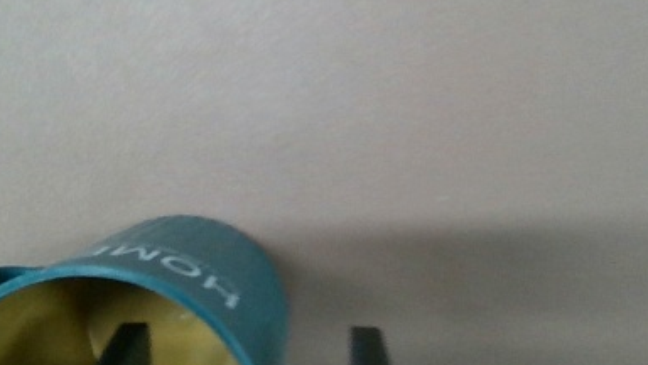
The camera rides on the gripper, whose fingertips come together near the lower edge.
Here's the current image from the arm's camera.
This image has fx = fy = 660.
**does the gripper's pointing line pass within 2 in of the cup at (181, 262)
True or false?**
True

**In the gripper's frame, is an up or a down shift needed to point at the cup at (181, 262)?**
Up

